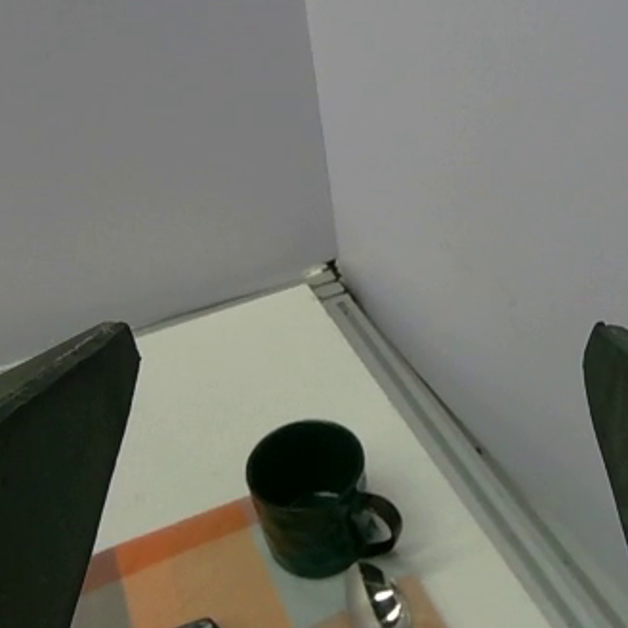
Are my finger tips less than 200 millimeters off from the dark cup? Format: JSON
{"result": false}

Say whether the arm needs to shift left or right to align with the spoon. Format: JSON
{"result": "right"}

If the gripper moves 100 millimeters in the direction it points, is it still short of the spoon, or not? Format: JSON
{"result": false}

